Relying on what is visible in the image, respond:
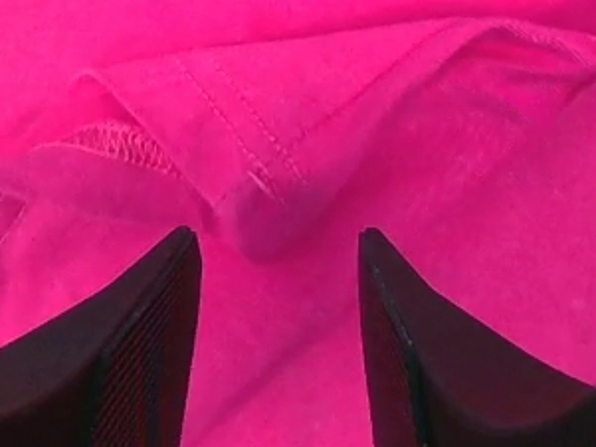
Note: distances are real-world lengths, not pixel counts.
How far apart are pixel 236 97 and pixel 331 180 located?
0.028 m

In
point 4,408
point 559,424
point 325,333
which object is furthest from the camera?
point 325,333

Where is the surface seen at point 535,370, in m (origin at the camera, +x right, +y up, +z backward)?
(0.025, -0.015, -0.083)

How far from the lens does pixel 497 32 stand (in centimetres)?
15.3

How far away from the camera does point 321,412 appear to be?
8.18 inches

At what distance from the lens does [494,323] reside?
194 millimetres

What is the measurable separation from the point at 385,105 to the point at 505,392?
0.320 ft

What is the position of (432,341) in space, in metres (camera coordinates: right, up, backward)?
(0.016, -0.014, -0.092)

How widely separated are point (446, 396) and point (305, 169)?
0.322 ft

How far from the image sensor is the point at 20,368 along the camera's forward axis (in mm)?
84

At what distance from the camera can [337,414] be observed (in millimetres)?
207

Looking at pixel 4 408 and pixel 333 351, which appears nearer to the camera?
pixel 4 408

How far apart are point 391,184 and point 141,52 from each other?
0.070m

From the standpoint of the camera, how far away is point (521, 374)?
0.081 m

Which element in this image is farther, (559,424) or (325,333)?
(325,333)

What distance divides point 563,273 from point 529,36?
63mm

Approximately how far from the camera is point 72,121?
18.4cm

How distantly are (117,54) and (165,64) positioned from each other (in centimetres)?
2.2

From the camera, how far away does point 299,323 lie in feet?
0.661

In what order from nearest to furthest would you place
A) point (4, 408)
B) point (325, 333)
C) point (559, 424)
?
point (559, 424), point (4, 408), point (325, 333)

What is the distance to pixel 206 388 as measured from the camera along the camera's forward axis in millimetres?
211

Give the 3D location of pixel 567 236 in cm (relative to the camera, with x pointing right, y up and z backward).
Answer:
(6.4, -0.3, -18.4)
